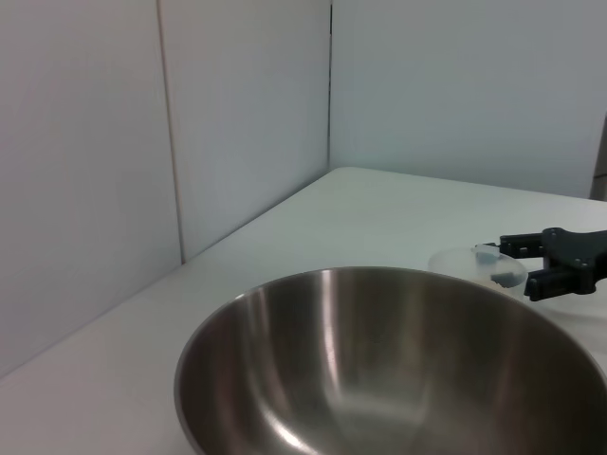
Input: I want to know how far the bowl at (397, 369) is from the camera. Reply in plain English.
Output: I'd estimate 41.0cm.
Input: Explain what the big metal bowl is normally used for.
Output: It is normally used for mixing or holding food.
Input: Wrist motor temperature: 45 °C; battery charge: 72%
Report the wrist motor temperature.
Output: The wrist motor temperature is 45 °C.
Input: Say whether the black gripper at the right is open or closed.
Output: Open, at least partly
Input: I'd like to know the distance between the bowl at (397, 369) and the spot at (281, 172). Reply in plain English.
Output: The distance is about 42.4cm.
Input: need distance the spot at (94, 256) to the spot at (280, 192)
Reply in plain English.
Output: Roughly 33.8cm in a straight line.
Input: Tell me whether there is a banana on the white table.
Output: No, there is no banana on the table.
